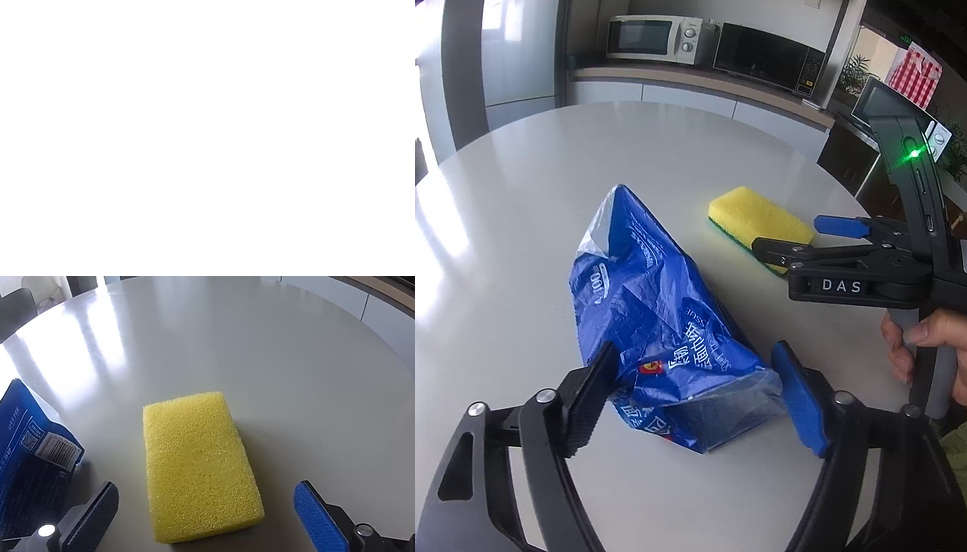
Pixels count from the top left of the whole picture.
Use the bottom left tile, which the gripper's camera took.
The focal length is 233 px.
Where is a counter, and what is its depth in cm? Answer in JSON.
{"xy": [283, 353], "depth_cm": 23.7}
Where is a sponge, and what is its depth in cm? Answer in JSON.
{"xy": [200, 466], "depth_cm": 12.5}
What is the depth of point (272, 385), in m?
0.204
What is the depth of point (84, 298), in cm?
43.6
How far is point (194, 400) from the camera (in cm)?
15.8
